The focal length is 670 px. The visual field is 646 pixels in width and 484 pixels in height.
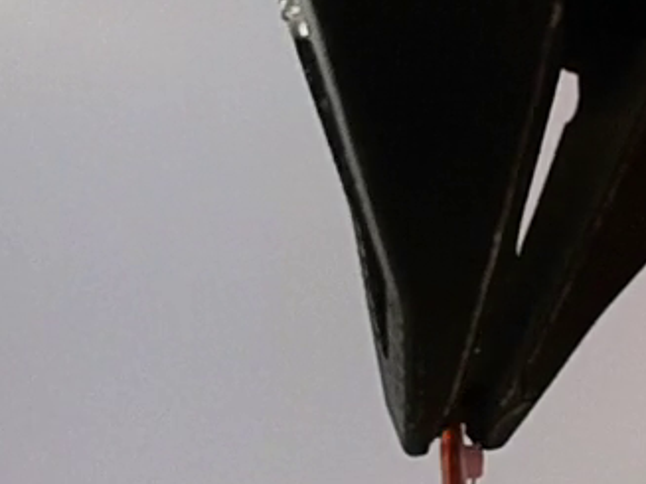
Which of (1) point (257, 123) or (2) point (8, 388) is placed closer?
(1) point (257, 123)

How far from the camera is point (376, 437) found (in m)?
0.61

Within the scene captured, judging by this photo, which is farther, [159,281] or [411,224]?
[159,281]

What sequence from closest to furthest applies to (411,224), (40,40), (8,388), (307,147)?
1. (411,224)
2. (307,147)
3. (40,40)
4. (8,388)

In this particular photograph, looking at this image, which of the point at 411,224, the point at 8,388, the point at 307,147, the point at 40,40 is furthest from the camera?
the point at 8,388

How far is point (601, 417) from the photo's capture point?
539 millimetres

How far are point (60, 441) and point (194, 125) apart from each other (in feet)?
1.32

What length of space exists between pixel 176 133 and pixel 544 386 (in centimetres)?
56.9

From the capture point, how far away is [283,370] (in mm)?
622

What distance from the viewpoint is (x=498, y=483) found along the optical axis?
0.58 metres

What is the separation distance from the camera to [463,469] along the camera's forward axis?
0.09m

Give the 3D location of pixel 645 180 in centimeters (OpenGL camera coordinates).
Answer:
(3.3, 0.6, -6.3)

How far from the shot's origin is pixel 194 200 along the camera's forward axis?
0.62 meters

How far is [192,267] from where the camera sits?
63.1cm

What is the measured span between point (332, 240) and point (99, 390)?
31.7cm

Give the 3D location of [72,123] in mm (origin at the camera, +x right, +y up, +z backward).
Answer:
(-259, 117, -646)

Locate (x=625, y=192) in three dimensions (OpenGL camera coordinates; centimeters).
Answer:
(3.1, 0.5, -6.4)

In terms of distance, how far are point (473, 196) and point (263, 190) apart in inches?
21.50

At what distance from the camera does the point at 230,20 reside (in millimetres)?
582

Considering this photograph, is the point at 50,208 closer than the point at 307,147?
No

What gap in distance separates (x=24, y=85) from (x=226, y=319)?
12.94 inches

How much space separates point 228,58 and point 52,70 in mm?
204

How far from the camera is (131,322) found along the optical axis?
662 mm
